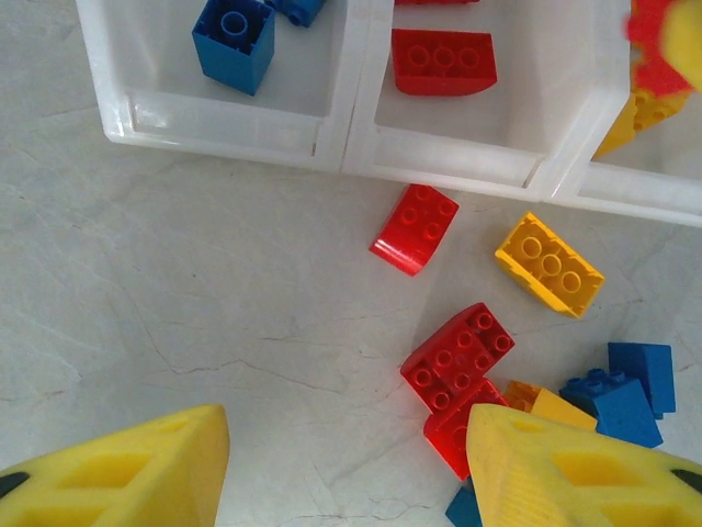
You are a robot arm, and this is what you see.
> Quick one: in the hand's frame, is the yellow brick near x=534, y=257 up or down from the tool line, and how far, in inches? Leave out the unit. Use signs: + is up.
-1.4
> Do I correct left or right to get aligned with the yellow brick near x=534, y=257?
right
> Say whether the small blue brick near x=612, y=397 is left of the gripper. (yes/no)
no
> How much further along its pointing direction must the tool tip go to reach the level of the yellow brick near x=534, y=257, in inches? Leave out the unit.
6.4
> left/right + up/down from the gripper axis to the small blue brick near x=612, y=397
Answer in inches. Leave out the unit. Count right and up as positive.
5.9, -3.9
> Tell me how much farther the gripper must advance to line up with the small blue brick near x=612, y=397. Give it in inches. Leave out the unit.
4.5
